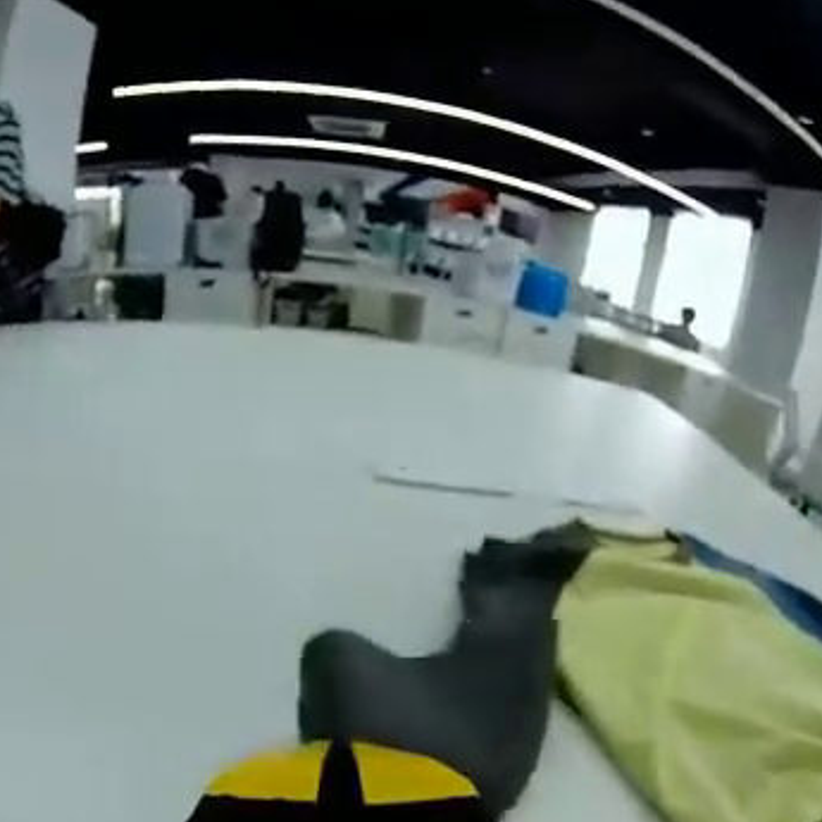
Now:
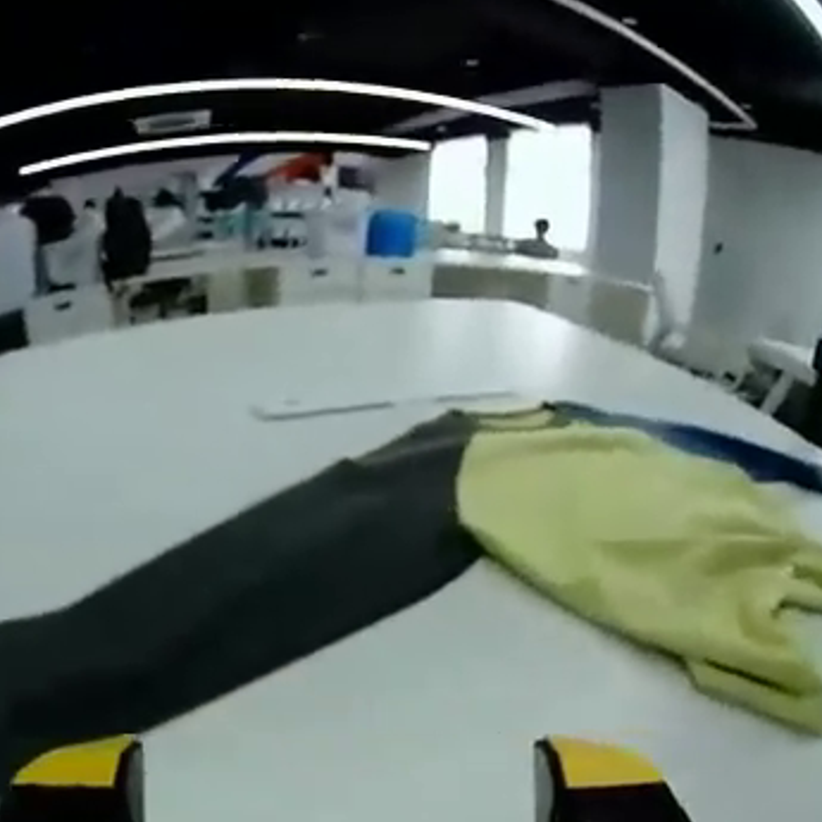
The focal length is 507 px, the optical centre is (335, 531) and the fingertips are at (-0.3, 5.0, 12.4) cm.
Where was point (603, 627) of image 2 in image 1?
[643, 797]
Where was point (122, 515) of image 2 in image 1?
[207, 552]
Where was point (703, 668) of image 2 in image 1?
out of view
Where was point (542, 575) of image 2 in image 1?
[606, 725]
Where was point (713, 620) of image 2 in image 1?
[748, 820]
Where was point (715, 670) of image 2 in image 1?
out of view
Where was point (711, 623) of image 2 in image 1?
out of view
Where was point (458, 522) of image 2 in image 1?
[548, 648]
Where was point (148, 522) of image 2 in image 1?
[242, 569]
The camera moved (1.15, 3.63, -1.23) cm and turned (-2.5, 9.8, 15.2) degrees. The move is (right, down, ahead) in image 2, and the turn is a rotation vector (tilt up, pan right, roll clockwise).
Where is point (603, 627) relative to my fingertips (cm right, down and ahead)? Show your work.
In image 1: (643, 797)
Lens distortion: too large to triangulate
Depth ≈ 23.3 cm
Right of the camera ≈ 13.9 cm
Down from the camera ≈ 5.0 cm
From the fingertips = (right, down, depth) − fingertips = (13.9, 5.0, 23.3) − (-0.3, 5.0, 12.4) = (14.2, 0.0, 10.9) cm
Between the fingers? no
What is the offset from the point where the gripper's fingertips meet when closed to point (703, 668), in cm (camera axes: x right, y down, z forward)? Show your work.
In image 1: out of view, so can't triangulate
Depth ≈ 19.4 cm
Right of the camera ≈ 18.1 cm
Down from the camera ≈ 6.7 cm
From the fingertips = (right, down, depth) − fingertips = (18.1, 6.7, 19.4) − (-0.3, 5.0, 12.4) = (18.4, 1.7, 7.0) cm
Between the fingers? no
